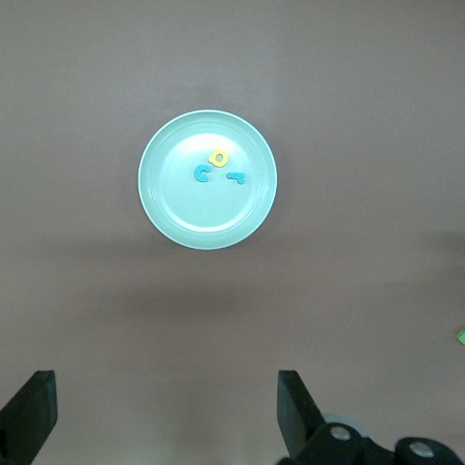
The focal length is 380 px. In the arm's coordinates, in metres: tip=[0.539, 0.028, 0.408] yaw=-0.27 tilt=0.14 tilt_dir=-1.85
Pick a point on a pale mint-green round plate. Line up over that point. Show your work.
Pale mint-green round plate: pixel (206, 201)
Spot straight below the gripper: (185, 217)
Error right in the picture ≈ 0.033 m
Error up in the picture ≈ 0.023 m
Picture right, in the arm's axes = (cos(yaw), sin(yaw)) = (cos(-0.27), sin(-0.27)) = (0.964, -0.267)
Picture up, in the arm's axes = (-sin(yaw), cos(yaw)) = (0.267, 0.964)
Move = error right × picture right + error up × picture up = 0.033 × (0.964, -0.267) + 0.023 × (0.267, 0.964) = (0.038, 0.013) m
New position = tip + move = (0.539, 0.028) + (0.038, 0.013) = (0.577, 0.041) m
Length of the move = √(0.038² + 0.013²) = 0.040 m
Lined up already (within 0.02 m)? 0.040 ≥ 0.02, so no
